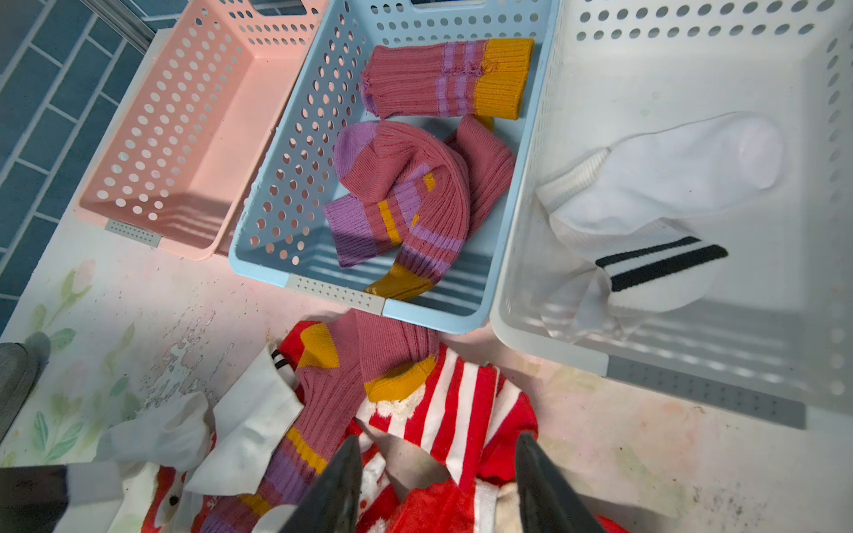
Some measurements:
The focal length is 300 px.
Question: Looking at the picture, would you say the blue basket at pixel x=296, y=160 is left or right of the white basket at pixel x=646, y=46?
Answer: left

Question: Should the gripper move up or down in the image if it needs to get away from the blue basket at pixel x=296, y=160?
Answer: down

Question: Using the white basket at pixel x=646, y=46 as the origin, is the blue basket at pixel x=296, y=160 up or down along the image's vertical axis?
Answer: down

